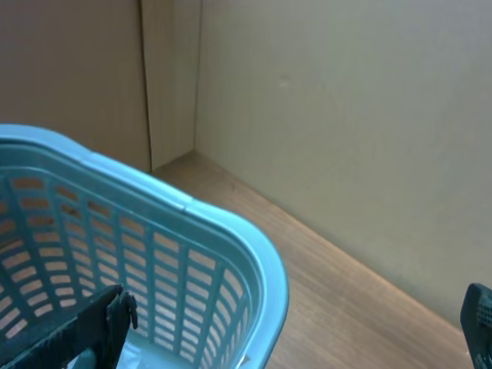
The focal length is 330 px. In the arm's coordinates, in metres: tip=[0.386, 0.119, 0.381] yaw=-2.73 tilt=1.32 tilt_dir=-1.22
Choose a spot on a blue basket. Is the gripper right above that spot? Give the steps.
Blue basket: pixel (81, 226)
Going straight down, the gripper lands: below the picture
Error right in the picture ~ -0.167 m
Error up in the picture ~ 0.163 m
Picture right, in the arm's axes = (cos(yaw), sin(yaw)) = (cos(-2.73), sin(-2.73)) = (-0.916, -0.400)
Picture up, in the arm's axes = (-sin(yaw), cos(yaw)) = (0.400, -0.916)
Move = error right * picture right + error up * picture up = -0.167 * (-0.916, -0.400) + 0.163 * (0.400, -0.916) = (0.218, -0.083) m
Target = tip + move = (0.386, 0.119) + (0.218, -0.083) = (0.604, 0.036) m
Distance to move = sqrt(0.218**2 + (-0.083)**2) = 0.233 m
Lined up (within 0.02 m)? 0.233 >= 0.02, so no
